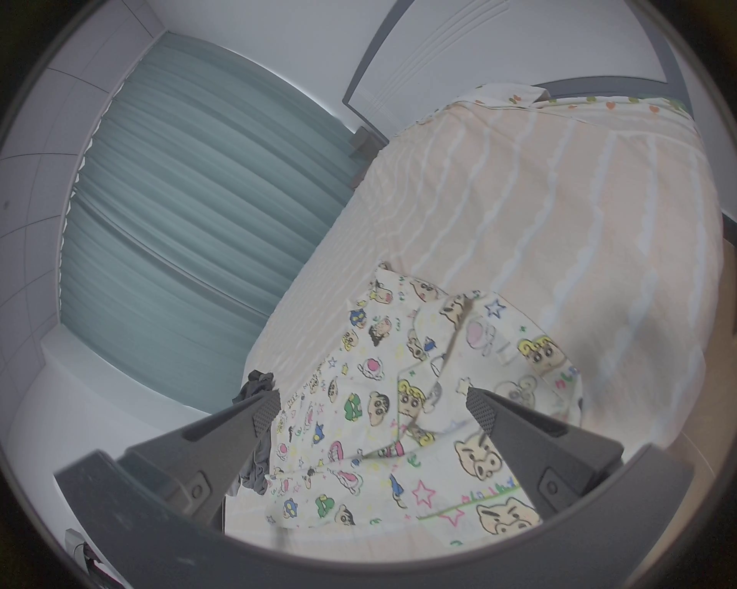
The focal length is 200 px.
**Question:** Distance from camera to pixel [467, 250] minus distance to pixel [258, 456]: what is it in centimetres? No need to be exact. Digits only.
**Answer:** -14

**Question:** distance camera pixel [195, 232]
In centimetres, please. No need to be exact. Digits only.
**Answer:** 120

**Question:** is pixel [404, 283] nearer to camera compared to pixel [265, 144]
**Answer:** yes

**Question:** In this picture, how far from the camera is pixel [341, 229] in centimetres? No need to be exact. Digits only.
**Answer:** 98

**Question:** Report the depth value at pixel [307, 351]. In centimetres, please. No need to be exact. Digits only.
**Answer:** 58

